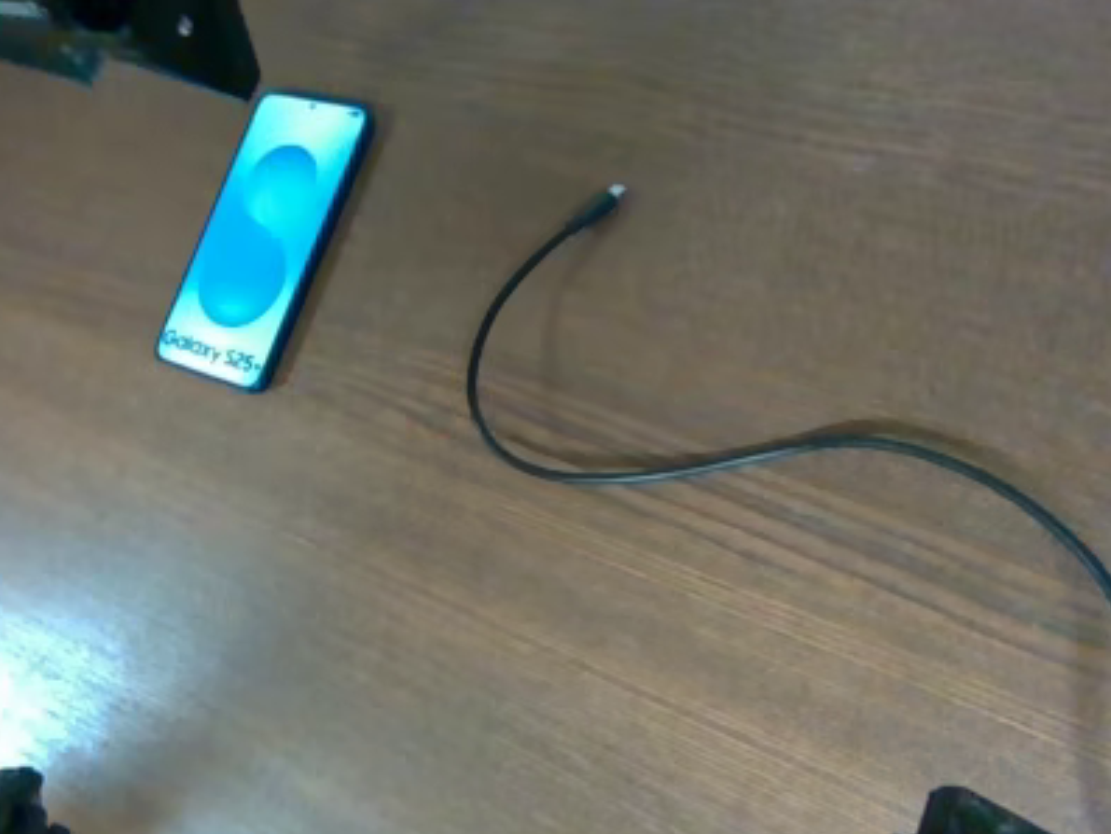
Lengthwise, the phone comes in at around 160 mm.
